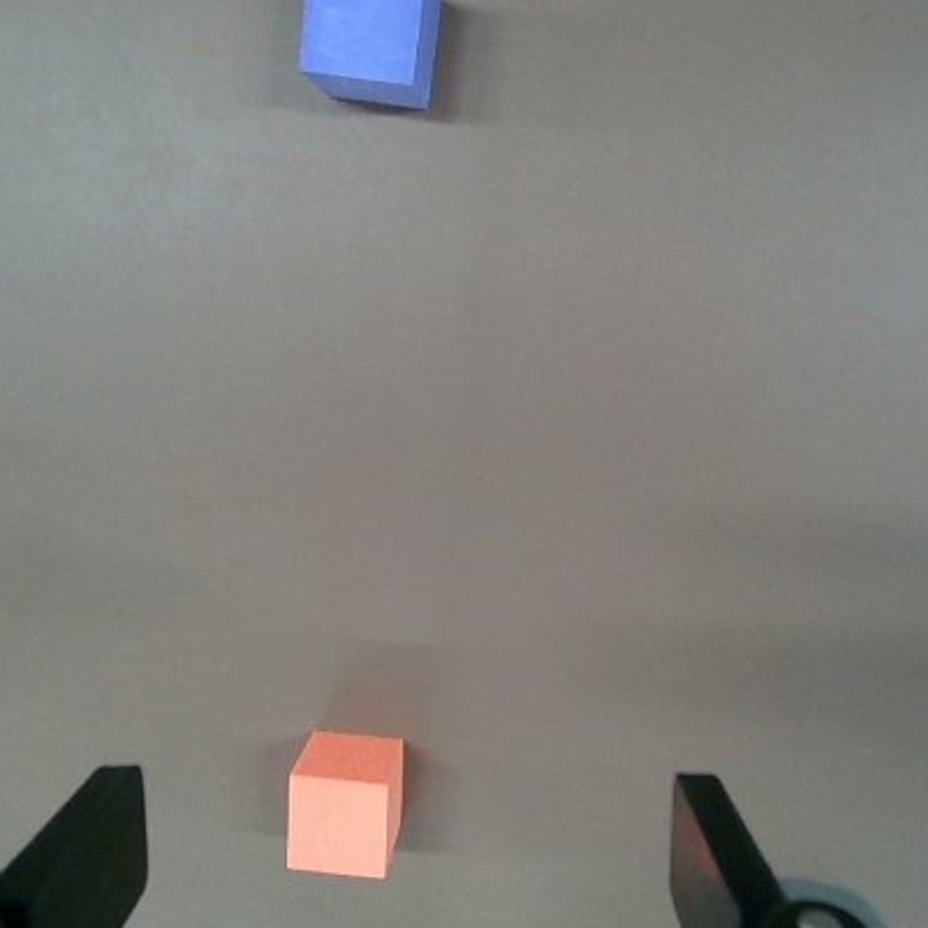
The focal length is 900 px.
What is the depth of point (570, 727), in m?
0.577
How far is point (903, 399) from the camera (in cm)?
52.3
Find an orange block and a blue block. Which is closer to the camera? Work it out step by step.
Orange block: at (348, 774), depth ≈ 54.2 cm
Blue block: at (369, 38), depth ≈ 44.8 cm
Compare the depths: 44.8 < 54.2
Answer: blue block
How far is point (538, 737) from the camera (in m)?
0.580
